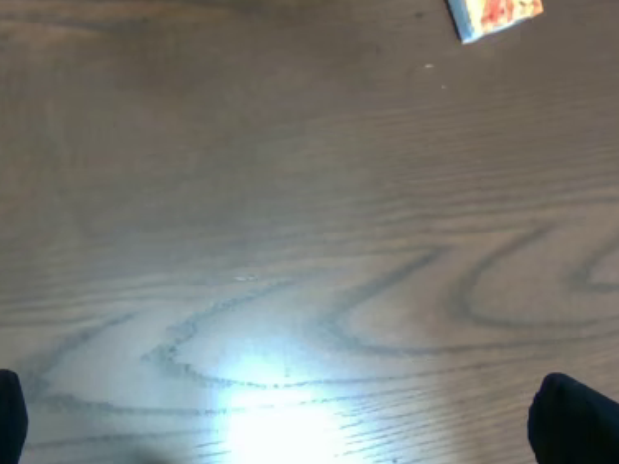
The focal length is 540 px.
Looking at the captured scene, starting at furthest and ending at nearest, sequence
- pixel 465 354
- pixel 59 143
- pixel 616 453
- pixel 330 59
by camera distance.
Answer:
pixel 465 354 > pixel 330 59 > pixel 59 143 > pixel 616 453

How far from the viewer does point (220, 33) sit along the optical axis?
0.344m

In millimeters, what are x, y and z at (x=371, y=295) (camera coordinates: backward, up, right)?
(-376, -44, 42)

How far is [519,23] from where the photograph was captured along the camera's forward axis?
384 mm

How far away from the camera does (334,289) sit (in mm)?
370

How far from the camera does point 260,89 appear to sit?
1.152ft

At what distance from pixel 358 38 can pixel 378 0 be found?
3.0cm

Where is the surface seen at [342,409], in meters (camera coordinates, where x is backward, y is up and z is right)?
(-0.376, -0.123, 0.022)

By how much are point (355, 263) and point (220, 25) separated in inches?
7.21

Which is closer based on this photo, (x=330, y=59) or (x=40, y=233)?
(x=40, y=233)

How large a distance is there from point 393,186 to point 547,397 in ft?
0.940

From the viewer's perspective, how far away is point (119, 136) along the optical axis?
1.100 feet

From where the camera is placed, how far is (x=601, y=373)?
41.4 cm

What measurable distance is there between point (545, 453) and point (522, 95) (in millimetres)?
342

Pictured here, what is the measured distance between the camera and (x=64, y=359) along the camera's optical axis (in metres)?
0.338

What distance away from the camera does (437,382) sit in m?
0.389

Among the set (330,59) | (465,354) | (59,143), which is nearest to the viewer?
(59,143)

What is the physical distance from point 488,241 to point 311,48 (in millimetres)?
185

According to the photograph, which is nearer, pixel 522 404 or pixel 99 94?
pixel 99 94

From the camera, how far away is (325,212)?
0.365m

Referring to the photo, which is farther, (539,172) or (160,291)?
(539,172)

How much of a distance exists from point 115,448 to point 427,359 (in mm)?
221

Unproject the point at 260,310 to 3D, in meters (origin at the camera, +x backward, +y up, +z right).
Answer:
(-0.361, -0.053, -0.034)
